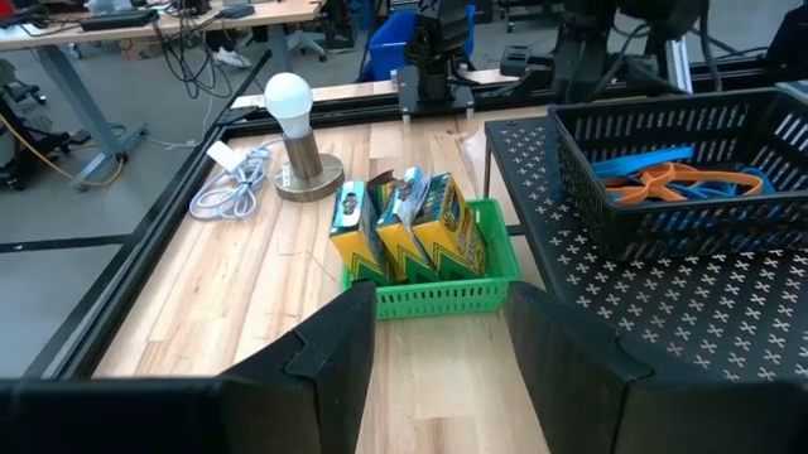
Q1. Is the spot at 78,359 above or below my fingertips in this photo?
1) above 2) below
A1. 2

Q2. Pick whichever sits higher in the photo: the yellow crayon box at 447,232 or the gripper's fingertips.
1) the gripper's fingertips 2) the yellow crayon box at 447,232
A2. 2

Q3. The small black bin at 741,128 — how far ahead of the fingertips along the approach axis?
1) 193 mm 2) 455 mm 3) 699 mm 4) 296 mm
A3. 1

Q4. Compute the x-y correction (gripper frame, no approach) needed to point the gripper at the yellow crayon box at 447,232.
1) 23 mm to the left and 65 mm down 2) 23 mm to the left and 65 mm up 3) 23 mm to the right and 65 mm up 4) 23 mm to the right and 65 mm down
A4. 4

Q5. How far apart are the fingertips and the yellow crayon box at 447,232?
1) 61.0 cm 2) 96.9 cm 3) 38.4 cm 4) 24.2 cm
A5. 4

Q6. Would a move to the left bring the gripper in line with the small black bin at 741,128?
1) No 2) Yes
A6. 1

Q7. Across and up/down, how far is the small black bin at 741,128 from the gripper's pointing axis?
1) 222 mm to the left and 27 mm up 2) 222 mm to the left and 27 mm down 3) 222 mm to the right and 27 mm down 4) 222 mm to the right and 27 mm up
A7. 4

